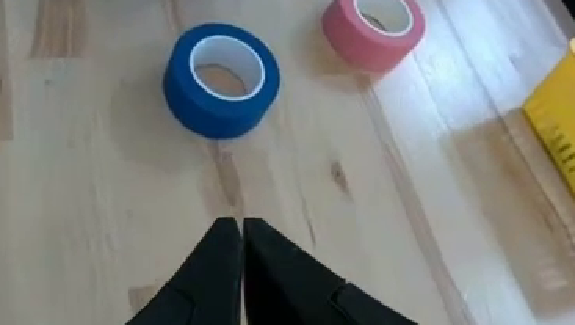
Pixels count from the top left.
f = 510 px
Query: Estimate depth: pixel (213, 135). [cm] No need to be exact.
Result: About 27 centimeters from the camera.
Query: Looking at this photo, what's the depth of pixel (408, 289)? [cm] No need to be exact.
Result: I'd estimate 28 centimeters.
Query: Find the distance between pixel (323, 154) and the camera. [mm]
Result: Looks like 302 millimeters.
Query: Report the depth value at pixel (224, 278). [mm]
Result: About 76 millimeters from the camera.
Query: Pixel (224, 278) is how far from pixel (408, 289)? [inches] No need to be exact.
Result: About 9 inches, straight-line.
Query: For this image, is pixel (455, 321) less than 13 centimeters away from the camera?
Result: No
